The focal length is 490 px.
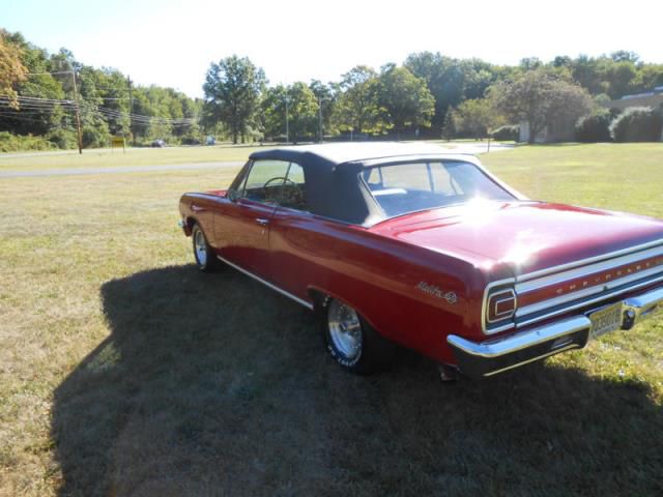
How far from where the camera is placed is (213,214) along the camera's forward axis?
16.8ft

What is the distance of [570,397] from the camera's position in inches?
118

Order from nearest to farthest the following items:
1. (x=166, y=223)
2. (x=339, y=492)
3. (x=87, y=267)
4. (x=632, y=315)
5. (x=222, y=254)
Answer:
1. (x=339, y=492)
2. (x=632, y=315)
3. (x=222, y=254)
4. (x=87, y=267)
5. (x=166, y=223)

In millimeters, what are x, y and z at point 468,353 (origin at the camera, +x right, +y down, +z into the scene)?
(648, 496, 2311)

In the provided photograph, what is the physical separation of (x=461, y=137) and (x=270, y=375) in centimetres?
7854

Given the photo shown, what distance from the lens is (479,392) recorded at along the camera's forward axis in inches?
122

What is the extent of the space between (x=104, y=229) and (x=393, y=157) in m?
6.71

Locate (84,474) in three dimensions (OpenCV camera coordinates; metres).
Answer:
(-1.26, 1.15, 2.49)

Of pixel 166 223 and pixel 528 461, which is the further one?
pixel 166 223

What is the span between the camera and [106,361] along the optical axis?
3686 mm

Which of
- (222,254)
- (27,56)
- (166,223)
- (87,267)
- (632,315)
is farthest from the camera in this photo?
(27,56)

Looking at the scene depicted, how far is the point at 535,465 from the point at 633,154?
93.7ft

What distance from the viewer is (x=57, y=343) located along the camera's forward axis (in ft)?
13.3

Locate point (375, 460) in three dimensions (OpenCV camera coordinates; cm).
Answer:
(23, 109, 252)

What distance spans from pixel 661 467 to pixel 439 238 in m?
1.54

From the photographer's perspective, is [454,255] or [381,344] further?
[381,344]

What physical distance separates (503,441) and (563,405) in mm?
557

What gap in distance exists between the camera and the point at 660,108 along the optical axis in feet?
148

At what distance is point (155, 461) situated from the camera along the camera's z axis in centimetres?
256

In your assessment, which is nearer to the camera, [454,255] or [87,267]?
[454,255]

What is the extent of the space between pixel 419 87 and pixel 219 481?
8091 cm

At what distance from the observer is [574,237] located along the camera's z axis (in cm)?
279

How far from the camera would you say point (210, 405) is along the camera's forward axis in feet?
10.0
